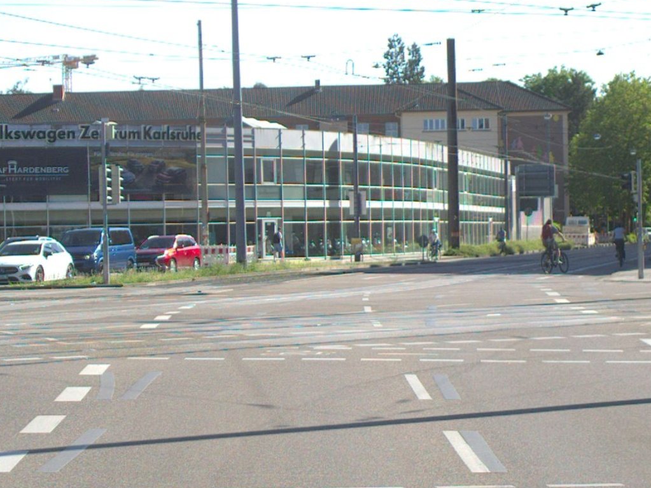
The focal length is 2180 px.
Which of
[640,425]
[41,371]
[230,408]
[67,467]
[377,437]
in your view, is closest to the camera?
[67,467]

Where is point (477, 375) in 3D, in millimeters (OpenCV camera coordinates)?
(1632, 1396, 23413)

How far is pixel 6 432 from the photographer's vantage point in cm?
1755

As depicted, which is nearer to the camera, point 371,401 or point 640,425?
point 640,425

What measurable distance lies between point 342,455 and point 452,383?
6759mm

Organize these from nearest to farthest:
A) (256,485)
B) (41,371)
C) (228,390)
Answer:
1. (256,485)
2. (228,390)
3. (41,371)

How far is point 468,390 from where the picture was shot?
70.9 ft

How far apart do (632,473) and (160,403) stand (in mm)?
6551

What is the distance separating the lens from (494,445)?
1665 cm

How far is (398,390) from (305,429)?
13.4 feet

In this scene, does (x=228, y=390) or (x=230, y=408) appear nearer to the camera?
(x=230, y=408)

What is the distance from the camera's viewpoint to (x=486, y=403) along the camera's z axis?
20147 mm

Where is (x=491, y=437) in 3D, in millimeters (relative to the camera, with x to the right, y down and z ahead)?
(1285, 1485, 16880)

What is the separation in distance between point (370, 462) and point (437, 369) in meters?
8.97

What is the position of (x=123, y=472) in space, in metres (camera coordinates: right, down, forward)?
(-1.36, 1.53, 14.65)

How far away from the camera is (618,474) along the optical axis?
48.1 feet

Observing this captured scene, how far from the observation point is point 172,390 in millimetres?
21527

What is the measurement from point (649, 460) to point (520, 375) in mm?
7857

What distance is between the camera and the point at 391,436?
56.8 feet

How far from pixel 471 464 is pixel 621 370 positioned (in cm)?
931

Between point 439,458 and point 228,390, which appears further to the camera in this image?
point 228,390

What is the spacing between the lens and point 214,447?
16.3 metres

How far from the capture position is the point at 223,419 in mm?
18671
